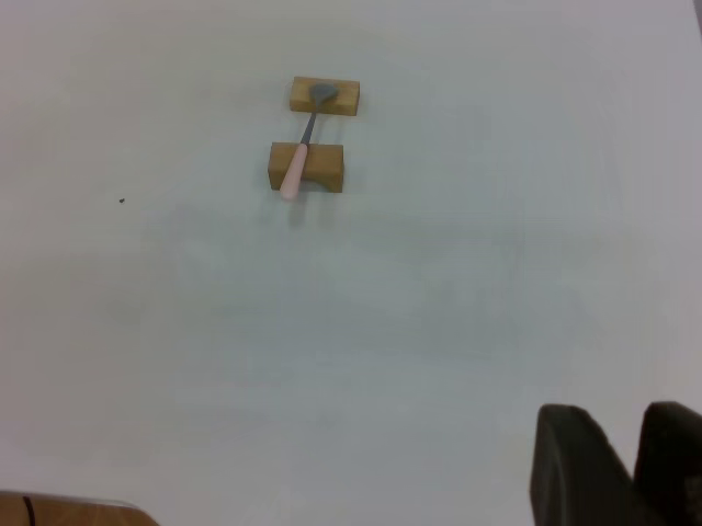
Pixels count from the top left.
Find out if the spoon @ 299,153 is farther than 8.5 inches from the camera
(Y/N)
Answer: Y
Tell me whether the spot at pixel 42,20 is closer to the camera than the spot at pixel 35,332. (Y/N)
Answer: N
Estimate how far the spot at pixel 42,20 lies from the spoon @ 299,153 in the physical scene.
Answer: Approximately 12.8 inches.
